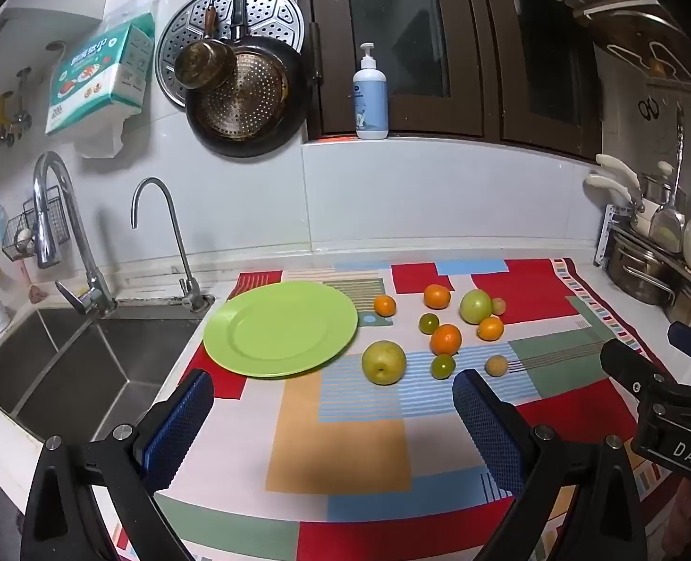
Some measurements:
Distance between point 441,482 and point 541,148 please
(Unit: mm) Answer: 686 millimetres.
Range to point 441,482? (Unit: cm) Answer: 19.7 centimetres.
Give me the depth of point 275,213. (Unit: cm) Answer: 52.3 centimetres.
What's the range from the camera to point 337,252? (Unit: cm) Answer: 55.0 centimetres.
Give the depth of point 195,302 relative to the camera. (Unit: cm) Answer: 49.1 centimetres.
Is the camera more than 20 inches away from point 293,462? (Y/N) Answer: N.
